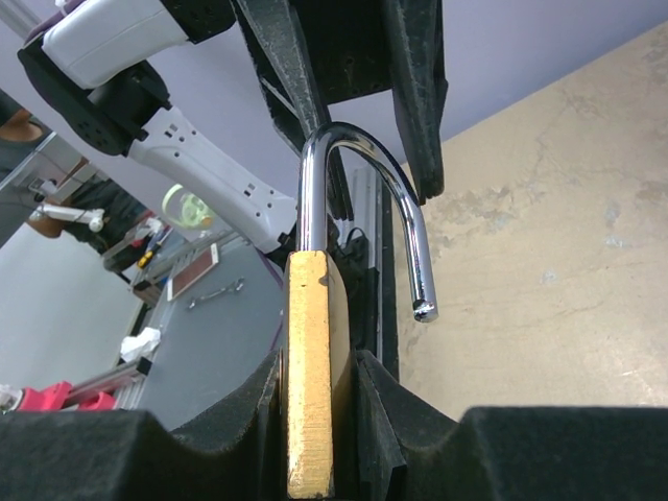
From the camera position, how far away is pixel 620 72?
0.596 metres

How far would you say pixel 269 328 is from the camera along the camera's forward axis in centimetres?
70.9

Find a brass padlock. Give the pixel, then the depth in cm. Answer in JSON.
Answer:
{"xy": [310, 365], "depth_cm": 9.4}

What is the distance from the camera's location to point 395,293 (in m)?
0.598

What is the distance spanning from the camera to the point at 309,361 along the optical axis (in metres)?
0.094

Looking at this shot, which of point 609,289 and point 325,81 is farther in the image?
point 609,289

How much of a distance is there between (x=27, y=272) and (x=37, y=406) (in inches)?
74.39

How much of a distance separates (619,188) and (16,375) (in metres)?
2.712

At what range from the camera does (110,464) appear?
33 millimetres

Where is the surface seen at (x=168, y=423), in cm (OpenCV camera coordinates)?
(-26.6, 27.8, 71.6)

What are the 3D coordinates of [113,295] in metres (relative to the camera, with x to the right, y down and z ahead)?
(-1.398, 0.288, 2.827)

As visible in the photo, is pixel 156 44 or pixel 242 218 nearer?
pixel 156 44

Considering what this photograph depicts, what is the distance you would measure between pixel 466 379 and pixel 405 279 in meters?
0.176

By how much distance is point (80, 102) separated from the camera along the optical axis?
432 millimetres

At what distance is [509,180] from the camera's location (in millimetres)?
598

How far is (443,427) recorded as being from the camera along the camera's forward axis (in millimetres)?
81

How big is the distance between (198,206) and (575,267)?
78.5 centimetres
